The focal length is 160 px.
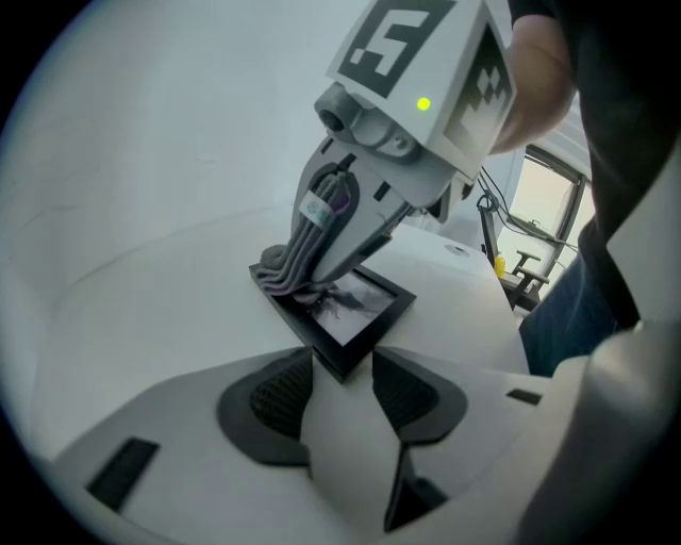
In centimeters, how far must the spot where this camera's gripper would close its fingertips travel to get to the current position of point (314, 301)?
5.5

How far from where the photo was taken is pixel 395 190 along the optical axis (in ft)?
0.326

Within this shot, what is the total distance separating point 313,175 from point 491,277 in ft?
1.218

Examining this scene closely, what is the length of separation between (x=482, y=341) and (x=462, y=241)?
183.6 cm

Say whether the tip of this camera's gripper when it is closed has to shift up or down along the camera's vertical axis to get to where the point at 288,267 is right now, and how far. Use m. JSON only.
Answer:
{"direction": "up", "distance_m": 0.057}

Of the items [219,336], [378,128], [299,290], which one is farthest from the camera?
[299,290]

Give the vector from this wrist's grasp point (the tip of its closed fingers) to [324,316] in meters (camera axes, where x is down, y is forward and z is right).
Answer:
(-0.015, 0.023, -0.023)

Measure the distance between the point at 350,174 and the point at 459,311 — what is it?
0.192 m

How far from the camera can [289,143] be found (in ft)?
1.307

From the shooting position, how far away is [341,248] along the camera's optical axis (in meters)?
0.125

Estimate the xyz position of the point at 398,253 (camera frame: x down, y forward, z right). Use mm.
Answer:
(-32, 278, 102)

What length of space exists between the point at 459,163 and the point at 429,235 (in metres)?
0.393

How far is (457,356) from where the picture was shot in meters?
0.116

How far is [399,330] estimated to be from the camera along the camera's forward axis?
0.137m

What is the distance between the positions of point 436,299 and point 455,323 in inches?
1.51

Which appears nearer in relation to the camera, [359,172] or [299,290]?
[359,172]

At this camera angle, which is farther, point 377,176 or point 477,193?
point 477,193

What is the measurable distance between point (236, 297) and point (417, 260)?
27.5cm

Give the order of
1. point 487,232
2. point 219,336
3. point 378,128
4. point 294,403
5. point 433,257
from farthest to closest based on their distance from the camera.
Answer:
1. point 487,232
2. point 433,257
3. point 219,336
4. point 378,128
5. point 294,403

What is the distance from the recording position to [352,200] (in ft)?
0.380

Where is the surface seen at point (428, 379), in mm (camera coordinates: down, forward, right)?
(37, 44, 29)

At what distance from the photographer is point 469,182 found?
9.3 centimetres

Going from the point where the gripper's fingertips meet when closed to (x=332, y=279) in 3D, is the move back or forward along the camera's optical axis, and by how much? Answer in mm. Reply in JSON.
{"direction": "forward", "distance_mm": 31}

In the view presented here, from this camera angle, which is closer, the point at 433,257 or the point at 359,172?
the point at 359,172

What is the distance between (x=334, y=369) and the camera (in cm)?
9.2

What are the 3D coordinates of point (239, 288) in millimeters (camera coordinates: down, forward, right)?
(19, 153, -108)

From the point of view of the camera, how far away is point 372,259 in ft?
0.813
